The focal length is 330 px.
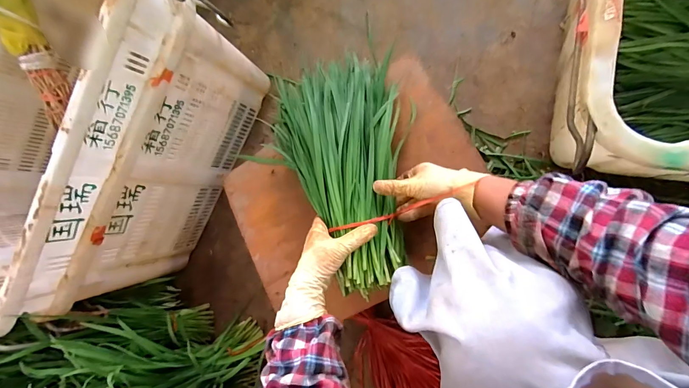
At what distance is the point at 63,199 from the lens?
52.1 cm

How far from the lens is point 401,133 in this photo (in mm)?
515

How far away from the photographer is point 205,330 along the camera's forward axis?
2.767 feet

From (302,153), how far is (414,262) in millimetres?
239

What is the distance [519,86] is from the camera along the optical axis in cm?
67.7

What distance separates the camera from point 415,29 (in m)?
0.750

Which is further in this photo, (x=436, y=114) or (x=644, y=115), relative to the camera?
(x=644, y=115)

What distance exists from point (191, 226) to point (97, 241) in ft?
0.856

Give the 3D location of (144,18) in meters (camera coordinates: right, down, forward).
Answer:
(-0.300, -0.263, 0.494)

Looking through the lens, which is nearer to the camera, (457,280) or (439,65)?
(457,280)

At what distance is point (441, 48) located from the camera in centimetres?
72.5

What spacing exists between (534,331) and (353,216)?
0.253 meters

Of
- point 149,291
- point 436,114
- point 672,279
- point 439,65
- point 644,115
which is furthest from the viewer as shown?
point 149,291

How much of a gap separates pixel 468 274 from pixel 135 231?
65.4 cm

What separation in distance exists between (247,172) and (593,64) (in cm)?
51.9

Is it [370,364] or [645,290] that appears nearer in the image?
[645,290]

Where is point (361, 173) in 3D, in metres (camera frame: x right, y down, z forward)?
(0.024, -0.029, 0.470)

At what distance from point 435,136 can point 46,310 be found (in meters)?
0.721

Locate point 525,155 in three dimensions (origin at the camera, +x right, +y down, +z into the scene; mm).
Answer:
(366, -79, 668)

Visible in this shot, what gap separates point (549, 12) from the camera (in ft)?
2.173

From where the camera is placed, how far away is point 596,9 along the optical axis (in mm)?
353

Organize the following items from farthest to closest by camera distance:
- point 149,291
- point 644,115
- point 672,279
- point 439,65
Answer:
point 149,291 → point 439,65 → point 644,115 → point 672,279

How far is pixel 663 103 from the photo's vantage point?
1.863ft
